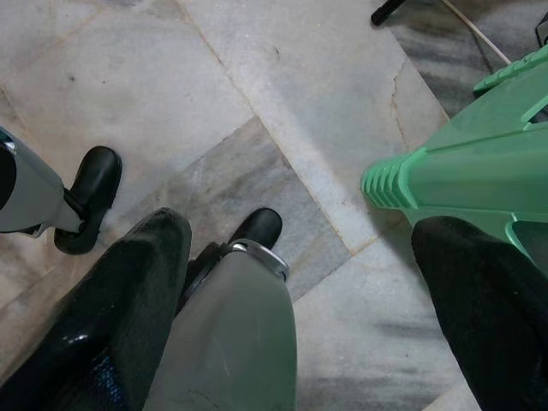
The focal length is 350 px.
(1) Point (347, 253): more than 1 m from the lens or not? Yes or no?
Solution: No
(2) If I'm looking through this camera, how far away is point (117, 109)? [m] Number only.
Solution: 0.614
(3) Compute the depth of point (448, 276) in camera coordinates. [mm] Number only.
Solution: 83
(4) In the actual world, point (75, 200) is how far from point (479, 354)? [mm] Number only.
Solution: 597
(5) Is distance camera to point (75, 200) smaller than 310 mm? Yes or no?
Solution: No
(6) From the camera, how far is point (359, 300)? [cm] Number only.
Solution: 64.2
